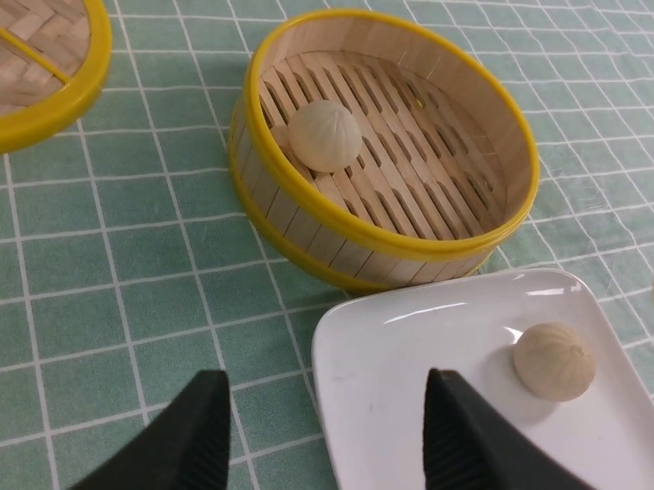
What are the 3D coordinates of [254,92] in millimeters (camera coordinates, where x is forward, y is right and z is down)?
(402, -47, -100)

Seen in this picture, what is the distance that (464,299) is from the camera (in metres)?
0.442

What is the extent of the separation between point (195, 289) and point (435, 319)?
16.5 cm

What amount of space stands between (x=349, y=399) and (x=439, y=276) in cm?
10.6

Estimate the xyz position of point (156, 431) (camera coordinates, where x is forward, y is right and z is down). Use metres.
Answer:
(0.089, -0.025, 0.027)

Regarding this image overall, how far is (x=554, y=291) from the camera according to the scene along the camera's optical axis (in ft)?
1.524

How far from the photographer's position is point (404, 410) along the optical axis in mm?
383

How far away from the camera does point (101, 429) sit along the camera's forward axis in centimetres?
32.2

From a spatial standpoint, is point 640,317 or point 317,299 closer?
point 317,299

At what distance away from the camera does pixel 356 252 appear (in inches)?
15.27

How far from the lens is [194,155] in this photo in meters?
0.444

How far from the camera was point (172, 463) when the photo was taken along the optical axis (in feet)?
0.279

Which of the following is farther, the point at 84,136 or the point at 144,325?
the point at 84,136

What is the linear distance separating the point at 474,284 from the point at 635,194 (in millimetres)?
258

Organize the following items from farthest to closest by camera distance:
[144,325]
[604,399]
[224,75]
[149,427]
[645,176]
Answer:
[645,176] → [224,75] → [604,399] → [144,325] → [149,427]

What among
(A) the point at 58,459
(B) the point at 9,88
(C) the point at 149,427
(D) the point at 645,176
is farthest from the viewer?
(D) the point at 645,176

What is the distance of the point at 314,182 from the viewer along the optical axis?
1.423ft

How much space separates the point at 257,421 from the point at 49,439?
0.110 metres

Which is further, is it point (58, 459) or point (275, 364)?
point (275, 364)

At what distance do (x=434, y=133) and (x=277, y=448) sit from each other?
0.930ft

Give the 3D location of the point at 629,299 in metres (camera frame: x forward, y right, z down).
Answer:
(0.516, 0.247, 0.045)

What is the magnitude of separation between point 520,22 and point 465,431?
2.287ft

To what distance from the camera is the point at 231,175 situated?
1.446 feet
